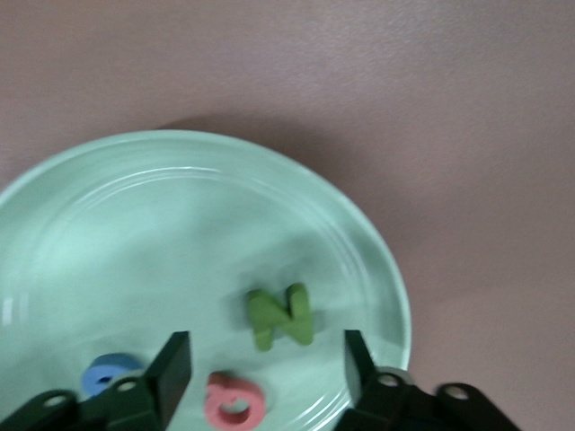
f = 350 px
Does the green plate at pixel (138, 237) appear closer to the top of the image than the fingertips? yes
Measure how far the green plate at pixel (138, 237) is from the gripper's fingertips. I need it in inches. about 3.0 inches
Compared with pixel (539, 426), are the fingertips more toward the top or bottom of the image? top
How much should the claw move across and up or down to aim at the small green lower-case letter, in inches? 0.0 inches left, 0.5 inches up
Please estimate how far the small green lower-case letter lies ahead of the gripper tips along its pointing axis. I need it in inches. about 0.2 inches
